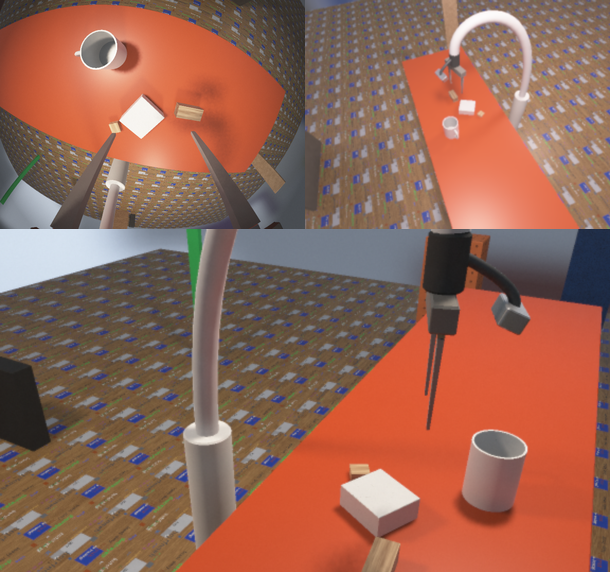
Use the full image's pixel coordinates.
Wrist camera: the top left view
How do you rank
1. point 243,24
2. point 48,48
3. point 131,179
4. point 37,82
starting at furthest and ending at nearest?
point 131,179 → point 243,24 → point 37,82 → point 48,48

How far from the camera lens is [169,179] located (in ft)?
5.73

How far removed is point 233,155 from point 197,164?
0.18 metres

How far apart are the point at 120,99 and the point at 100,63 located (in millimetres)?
116

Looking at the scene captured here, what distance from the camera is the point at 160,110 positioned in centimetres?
34.7

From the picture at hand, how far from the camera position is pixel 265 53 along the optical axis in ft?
3.38

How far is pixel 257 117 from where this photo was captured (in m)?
0.37

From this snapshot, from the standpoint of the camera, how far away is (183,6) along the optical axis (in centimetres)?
88.9

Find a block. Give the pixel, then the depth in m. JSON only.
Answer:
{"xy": [188, 112], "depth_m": 0.316}

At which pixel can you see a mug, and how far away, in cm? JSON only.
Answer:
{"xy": [102, 51], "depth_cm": 27.7}

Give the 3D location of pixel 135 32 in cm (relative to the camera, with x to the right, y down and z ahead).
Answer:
(-4.6, -21.8, 26.6)

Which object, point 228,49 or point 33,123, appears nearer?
point 228,49

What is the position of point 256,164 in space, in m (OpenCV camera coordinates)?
(1.313, 0.637, 1.021)

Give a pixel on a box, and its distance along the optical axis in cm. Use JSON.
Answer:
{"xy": [142, 116], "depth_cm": 31.1}

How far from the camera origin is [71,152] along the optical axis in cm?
153.0

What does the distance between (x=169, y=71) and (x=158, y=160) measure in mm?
305

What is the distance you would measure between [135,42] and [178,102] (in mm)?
205

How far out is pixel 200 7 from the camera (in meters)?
0.89

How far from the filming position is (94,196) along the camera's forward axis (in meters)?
2.00

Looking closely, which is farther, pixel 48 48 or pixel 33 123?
pixel 33 123
